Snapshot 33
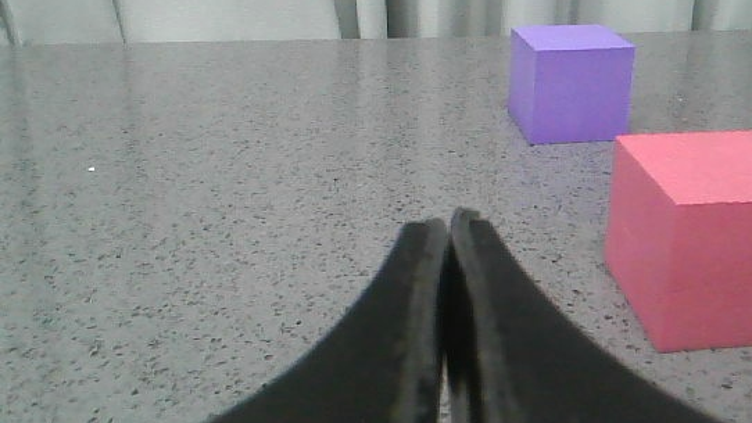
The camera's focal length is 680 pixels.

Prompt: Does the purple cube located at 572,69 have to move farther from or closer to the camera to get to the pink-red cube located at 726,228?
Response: closer

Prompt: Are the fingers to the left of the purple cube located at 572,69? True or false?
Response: true

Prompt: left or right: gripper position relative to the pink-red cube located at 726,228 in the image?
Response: left

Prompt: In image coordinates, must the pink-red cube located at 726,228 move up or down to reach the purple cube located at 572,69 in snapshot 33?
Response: up

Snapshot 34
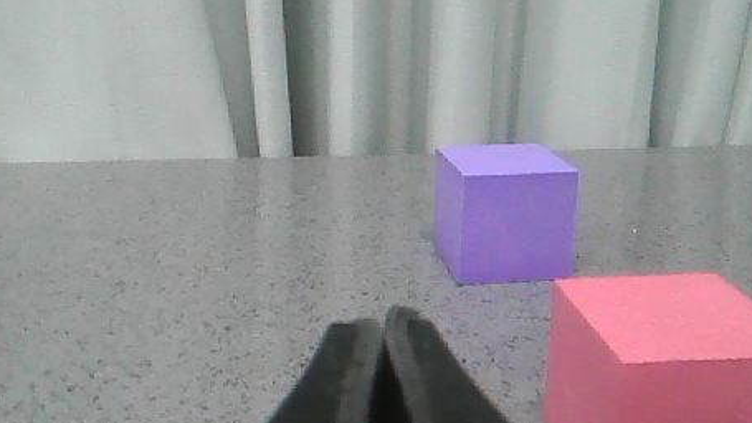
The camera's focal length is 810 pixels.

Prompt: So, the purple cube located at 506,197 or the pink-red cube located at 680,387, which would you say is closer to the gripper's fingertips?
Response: the pink-red cube

